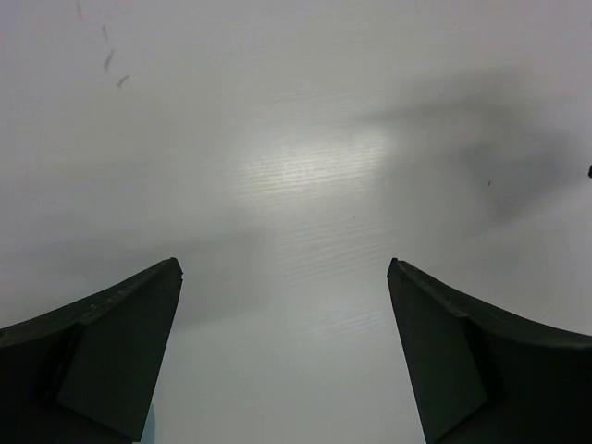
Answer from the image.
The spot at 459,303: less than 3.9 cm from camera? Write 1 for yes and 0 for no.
0
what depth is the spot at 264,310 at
32.2 cm
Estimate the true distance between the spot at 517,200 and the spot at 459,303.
33.5 cm
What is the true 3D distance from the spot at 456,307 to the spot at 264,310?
24.8 cm
